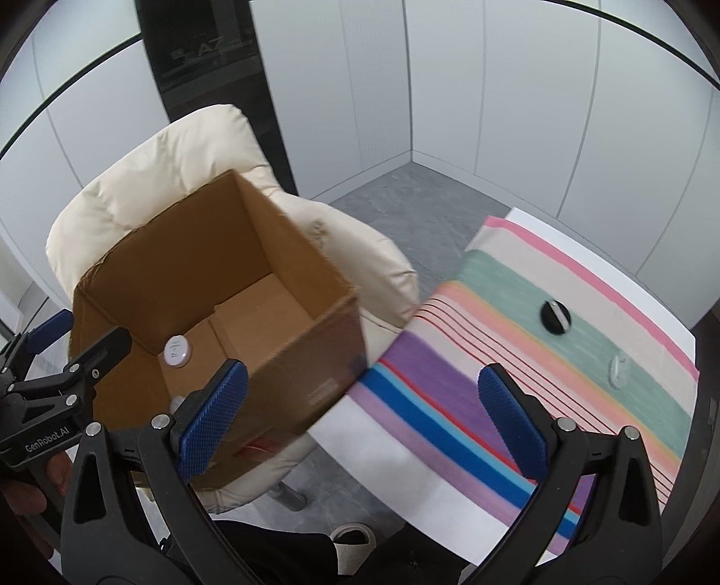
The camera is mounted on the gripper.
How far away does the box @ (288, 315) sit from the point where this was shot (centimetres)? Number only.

43.5

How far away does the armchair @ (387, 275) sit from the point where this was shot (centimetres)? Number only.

36.0

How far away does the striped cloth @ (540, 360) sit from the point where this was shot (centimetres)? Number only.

30.0

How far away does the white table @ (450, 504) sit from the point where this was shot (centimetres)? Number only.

21.4

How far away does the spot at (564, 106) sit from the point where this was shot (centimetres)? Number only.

66.5

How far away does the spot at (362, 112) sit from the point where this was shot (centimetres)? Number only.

111.4

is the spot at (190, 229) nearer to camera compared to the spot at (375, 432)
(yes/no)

No

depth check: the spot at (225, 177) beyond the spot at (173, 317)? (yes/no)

No

